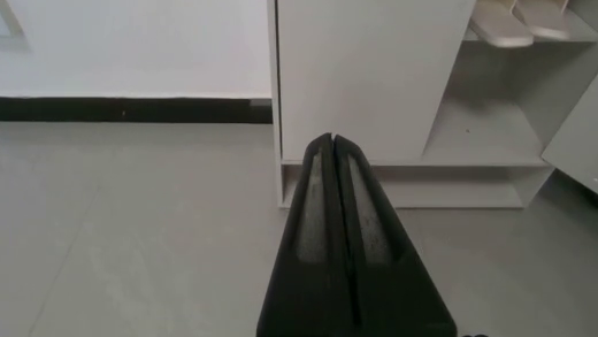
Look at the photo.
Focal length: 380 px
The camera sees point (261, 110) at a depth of 932 mm.
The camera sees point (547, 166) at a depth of 691 mm.
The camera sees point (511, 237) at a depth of 768 mm.
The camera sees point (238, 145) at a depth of 910 mm.
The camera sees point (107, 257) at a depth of 725 mm.
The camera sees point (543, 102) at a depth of 719 mm.
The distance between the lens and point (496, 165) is 698 mm.
